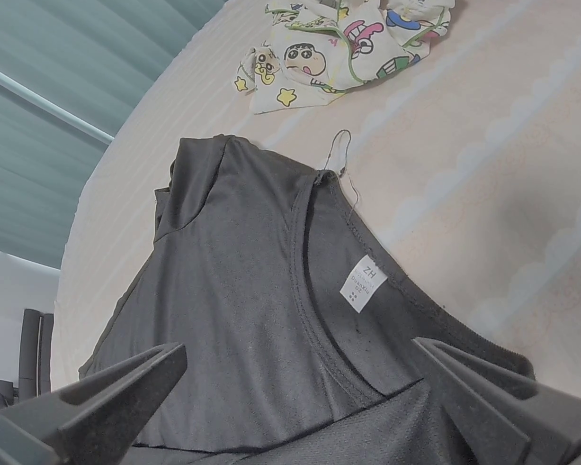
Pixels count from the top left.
Taking the surface at column 351, row 435 as the closer one, how much farther is the surface at column 209, row 51? A rough figure will do. Spell it out. Four hundred thirty-six millimetres
How far is the surface at column 421, row 119 located from the surface at column 184, row 31? A rough figure will do. Spell it out. One thousand four hundred sixty millimetres
Would you say the surface at column 358, row 42 or the surface at column 184, row 31 is farther from the camera? The surface at column 184, row 31
hey which is further back, the surface at column 348, row 122 or the surface at column 97, row 241 The surface at column 97, row 241
What's the depth of the surface at column 421, row 119 in this frame? A rough figure will do. Spell it out. One hundred fifty-nine millimetres
